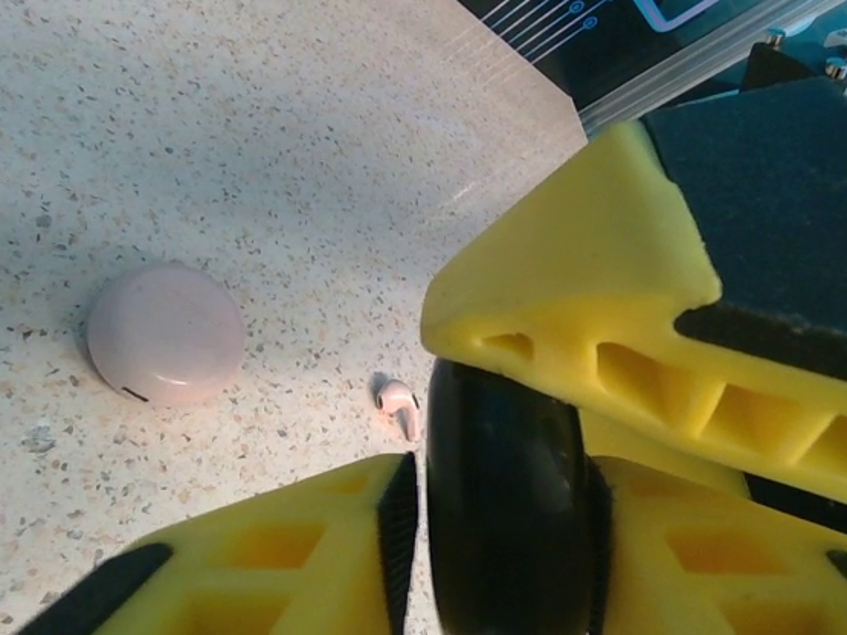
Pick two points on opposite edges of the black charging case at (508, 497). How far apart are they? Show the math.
Real size ~ 2.3 cm
Edge pixels: (426, 497), (605, 497)
Size in the image = 605 - 426 = 179 px
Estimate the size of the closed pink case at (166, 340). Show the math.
Real size ~ 4.7 cm
Edge pixels: (154, 265), (177, 403)
Size in the image = sqrt((177 - 154)**2 + (403 - 265)**2) = 140 px
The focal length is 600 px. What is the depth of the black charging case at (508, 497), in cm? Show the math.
Depth = focal length * real size / size in the image = 600 * 2.3 / 179 = 7.7 cm
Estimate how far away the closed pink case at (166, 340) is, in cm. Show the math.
Depth = focal length * real size / size in the image = 600 * 4.7 / 140 = 20.1 cm
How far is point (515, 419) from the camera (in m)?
0.072
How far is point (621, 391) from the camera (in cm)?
7.0
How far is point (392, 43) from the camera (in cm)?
45.2
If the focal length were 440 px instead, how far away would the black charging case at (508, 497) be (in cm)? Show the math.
Depth = focal length * real size / size in the image = 440 * 2.3 / 179 = 5.7 cm
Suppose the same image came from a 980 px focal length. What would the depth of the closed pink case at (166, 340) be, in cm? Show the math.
Depth = focal length * real size / size in the image = 980 * 4.7 / 140 = 32.9 cm
